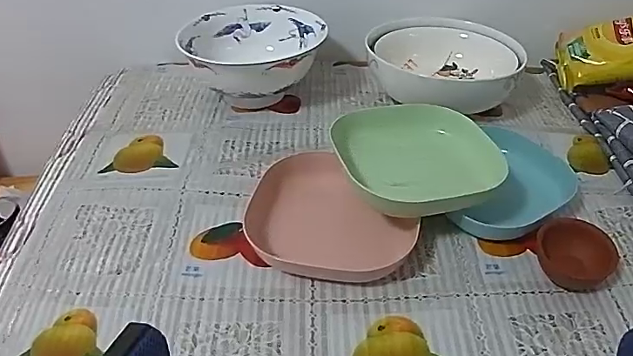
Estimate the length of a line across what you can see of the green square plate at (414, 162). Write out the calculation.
Actual size ≈ 13.5 cm
Edge pixels: (345, 171), (494, 144)
Size in pixels = √((494 - 345)² + (171 - 144)²) = 151 px
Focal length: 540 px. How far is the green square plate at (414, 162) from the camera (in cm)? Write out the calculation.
Distance = focal length · actual size / size in pixels = 540 · 13.5 / 151 = 48.3 cm
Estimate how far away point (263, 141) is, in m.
0.554
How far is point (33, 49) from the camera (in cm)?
64.3
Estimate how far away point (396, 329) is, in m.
0.377
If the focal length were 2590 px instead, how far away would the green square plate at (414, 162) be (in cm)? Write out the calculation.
Distance = focal length · actual size / size in pixels = 2590 · 13.5 / 151 = 231.6 cm
